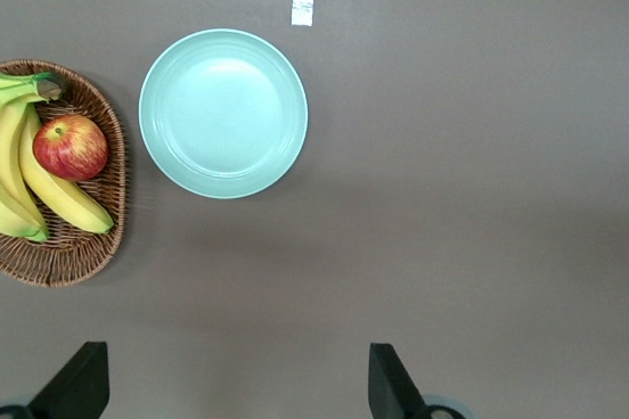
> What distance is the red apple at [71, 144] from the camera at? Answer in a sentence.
It's about 0.474 meters away.
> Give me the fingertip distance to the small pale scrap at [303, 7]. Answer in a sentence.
The gap is 0.441 meters.
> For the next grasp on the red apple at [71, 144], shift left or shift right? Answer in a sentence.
It's left for the red apple at [71, 144].
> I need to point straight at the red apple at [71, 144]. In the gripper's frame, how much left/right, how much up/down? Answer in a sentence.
You'd move 0.202 meters left and 0.080 meters up.
